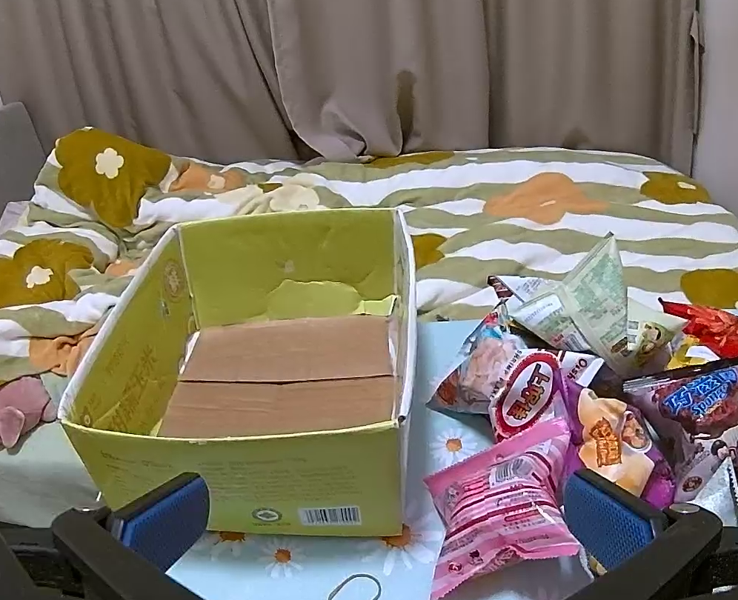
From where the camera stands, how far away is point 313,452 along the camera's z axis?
0.33 m

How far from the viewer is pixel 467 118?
1.57 m

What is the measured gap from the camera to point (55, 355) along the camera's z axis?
34.60 inches

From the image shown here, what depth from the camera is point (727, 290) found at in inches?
34.70

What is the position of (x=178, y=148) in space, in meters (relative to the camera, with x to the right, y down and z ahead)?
(-0.614, -0.497, 1.668)

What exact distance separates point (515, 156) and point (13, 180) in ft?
4.86

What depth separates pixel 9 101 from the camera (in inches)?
58.38

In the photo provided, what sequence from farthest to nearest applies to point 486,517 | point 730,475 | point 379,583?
point 379,583, point 486,517, point 730,475

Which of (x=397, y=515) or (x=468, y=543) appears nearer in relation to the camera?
(x=468, y=543)

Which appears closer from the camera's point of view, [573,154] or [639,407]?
[639,407]

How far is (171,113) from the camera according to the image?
5.277ft

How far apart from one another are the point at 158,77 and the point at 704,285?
1.57 meters

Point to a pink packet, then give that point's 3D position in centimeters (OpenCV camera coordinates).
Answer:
(500, 503), at (8.3, 12.7, 32.4)

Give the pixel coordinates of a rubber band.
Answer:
(353, 594)

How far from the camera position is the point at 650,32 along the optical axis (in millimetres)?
1366

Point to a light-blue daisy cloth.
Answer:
(306, 584)

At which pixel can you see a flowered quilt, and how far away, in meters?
(470, 192), 1.288 meters

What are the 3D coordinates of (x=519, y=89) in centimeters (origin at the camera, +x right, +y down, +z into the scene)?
(44.7, -64.5, 154.5)

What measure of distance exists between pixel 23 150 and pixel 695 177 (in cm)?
213.5

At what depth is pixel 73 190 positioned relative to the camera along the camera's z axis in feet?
4.09

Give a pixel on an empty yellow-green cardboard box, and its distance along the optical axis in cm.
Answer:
(247,400), 52.2 cm

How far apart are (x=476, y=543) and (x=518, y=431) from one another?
0.409ft
